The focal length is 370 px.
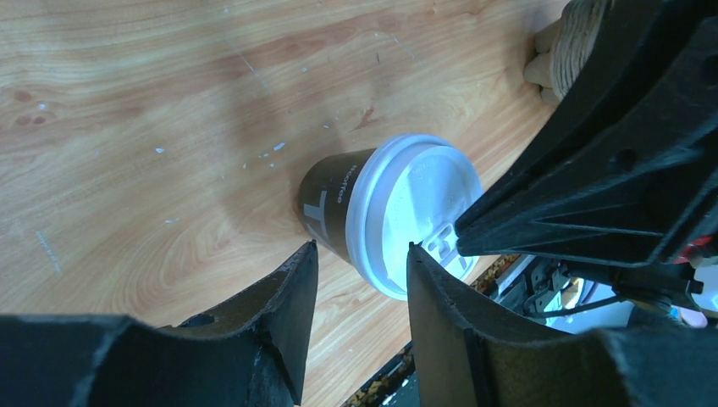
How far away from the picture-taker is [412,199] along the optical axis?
17.3 centimetres

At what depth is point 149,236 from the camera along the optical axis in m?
0.20

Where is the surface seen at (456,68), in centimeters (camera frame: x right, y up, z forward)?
(8.3, 12.6, 33.2)

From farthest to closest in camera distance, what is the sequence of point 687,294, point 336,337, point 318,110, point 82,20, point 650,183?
point 687,294 → point 336,337 → point 318,110 → point 82,20 → point 650,183

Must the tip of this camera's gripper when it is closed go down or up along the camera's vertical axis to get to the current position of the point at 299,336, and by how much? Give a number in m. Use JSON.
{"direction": "down", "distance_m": 0.017}

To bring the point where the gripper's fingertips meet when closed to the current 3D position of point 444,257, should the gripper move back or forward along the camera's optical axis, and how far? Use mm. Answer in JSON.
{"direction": "forward", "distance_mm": 38}

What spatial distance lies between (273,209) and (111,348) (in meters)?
0.21

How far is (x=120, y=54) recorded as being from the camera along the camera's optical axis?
0.604ft

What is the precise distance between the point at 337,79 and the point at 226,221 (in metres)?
0.12

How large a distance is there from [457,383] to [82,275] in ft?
0.66

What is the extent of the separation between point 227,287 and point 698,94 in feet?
0.78

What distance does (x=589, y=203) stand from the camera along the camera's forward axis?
0.14 meters

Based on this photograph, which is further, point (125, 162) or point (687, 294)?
point (687, 294)

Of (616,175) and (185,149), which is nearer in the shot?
(616,175)

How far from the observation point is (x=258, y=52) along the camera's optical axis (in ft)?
0.74

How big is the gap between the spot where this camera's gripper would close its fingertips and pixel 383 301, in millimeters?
177

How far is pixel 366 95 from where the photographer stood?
27.7 cm

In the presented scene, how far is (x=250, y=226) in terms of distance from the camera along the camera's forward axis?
0.24m

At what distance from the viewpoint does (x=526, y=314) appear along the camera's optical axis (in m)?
0.45

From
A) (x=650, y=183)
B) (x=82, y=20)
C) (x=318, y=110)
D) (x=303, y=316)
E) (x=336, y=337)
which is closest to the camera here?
(x=303, y=316)

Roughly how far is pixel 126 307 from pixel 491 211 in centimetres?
19.8

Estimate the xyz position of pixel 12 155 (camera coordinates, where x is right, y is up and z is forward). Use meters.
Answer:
(-0.161, 0.023, 0.165)

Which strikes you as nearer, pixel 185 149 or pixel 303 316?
pixel 303 316

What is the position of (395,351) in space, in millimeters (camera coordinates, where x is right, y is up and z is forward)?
(27, -131, 331)

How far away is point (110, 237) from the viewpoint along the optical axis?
19.1cm

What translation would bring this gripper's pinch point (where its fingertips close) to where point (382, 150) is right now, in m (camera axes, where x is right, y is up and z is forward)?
(0.009, 0.044, 0.023)

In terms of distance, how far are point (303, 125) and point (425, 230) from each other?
11.9 cm
